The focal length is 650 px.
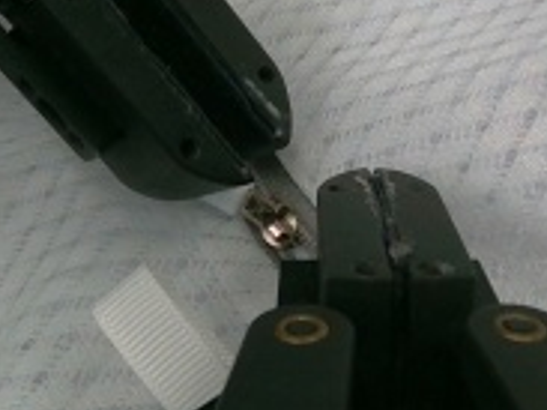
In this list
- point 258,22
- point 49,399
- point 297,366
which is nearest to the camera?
point 297,366

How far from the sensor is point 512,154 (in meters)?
0.110

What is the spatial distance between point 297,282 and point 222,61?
4.2 centimetres

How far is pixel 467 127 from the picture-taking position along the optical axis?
0.376 feet

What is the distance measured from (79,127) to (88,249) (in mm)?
37

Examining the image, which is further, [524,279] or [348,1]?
[348,1]

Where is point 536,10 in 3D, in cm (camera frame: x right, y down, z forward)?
(5.0, -3.7, 11.8)

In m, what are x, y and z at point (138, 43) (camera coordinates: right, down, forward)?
(-0.020, -0.024, 0.099)

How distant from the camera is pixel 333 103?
0.413ft

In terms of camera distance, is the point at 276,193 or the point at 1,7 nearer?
the point at 1,7

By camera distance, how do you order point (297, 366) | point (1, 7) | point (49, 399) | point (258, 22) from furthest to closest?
1. point (258, 22)
2. point (49, 399)
3. point (1, 7)
4. point (297, 366)

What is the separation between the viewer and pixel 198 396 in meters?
0.082

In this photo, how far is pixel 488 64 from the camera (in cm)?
11.8

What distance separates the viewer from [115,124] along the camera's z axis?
0.102 meters

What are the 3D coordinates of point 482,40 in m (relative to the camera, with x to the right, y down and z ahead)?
(0.040, -0.031, 0.120)

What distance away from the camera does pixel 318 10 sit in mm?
135

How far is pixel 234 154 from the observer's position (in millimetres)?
109

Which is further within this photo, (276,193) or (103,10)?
(276,193)

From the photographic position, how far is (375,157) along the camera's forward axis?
0.119m

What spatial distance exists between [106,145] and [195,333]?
37mm

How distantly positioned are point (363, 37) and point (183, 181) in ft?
0.166

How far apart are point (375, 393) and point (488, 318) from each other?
0.052 feet

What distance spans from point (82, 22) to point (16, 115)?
0.224 ft
